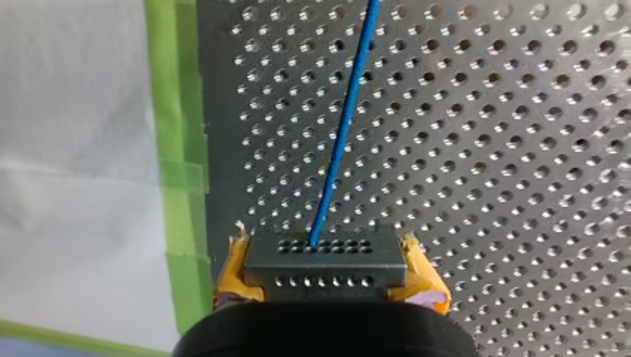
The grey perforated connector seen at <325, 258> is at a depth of five inches.
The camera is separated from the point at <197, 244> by sixteen inches.
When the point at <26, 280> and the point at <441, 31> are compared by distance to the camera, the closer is the point at <441, 31>.
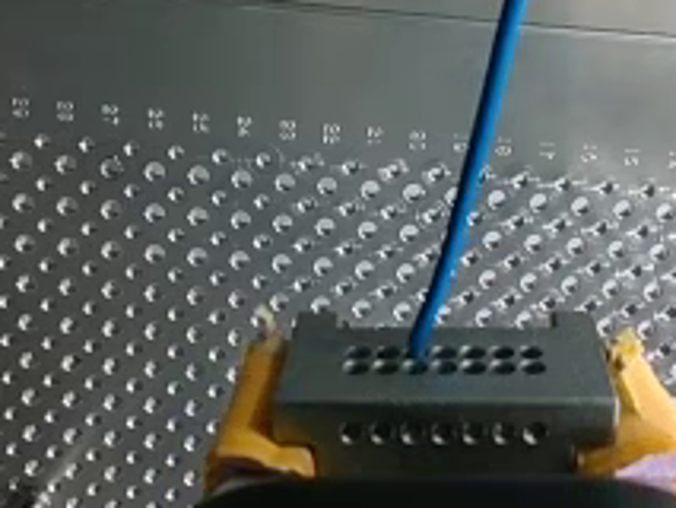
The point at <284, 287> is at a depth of eighteen inches.
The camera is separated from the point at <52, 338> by nineteen inches.
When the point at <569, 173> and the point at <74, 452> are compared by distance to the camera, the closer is the point at <569, 173>.
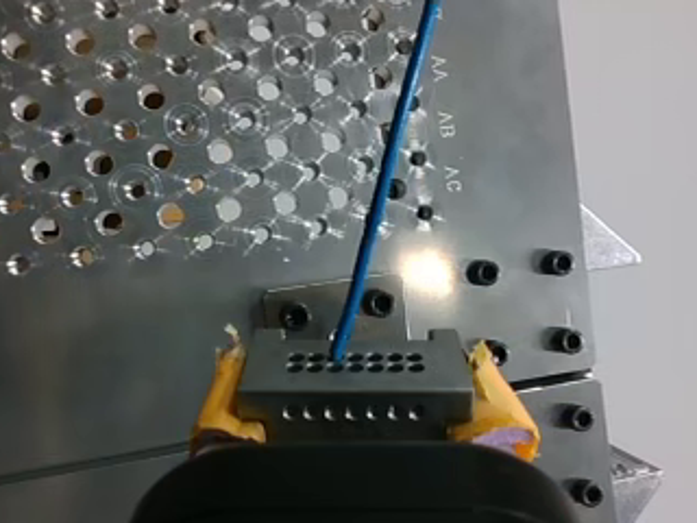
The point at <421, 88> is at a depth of nine inches.
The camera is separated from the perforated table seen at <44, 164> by nine inches.
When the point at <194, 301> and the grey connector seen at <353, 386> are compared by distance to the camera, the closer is the grey connector seen at <353, 386>.
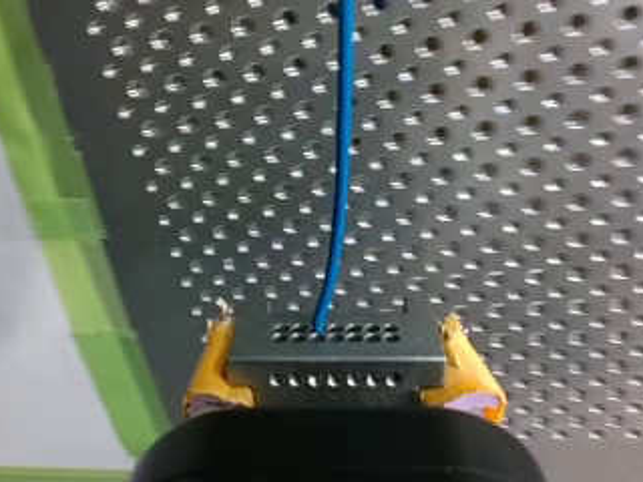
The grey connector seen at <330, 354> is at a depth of four inches.
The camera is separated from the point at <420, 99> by eleven inches.
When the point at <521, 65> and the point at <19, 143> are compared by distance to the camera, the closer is the point at <521, 65>.
